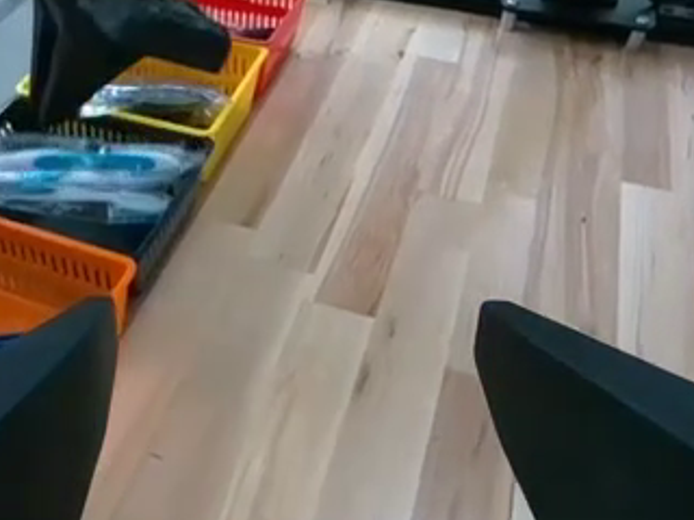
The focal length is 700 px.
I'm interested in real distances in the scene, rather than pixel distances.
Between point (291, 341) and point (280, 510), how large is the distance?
99mm

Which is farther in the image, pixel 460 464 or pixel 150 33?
pixel 460 464

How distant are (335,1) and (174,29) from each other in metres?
0.426

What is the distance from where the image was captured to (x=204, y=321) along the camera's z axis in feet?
1.355

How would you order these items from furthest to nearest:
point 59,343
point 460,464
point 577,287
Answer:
point 577,287
point 460,464
point 59,343

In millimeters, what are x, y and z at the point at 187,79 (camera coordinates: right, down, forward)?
(-125, -142, 534)

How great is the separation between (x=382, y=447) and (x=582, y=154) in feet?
0.939

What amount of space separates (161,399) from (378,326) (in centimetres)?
13.2

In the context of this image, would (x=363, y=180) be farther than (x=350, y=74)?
No

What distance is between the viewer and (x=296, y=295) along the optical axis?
0.432 meters

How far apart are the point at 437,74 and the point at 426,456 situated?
0.347 meters

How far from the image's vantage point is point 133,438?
359 millimetres

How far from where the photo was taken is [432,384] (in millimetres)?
399

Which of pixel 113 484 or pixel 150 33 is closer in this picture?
pixel 150 33

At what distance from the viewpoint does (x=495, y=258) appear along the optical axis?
1.528 feet

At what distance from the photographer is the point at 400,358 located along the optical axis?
408 millimetres

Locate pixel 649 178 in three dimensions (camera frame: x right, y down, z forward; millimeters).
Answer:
(208, -58, 527)

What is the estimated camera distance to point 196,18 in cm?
29.0

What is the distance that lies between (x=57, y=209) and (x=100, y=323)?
14.08 inches

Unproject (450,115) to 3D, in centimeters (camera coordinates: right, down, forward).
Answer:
(7.8, -11.3, 56.3)

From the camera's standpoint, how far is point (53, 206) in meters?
0.416

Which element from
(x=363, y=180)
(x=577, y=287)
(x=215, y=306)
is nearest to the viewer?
(x=215, y=306)

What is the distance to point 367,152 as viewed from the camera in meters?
0.528
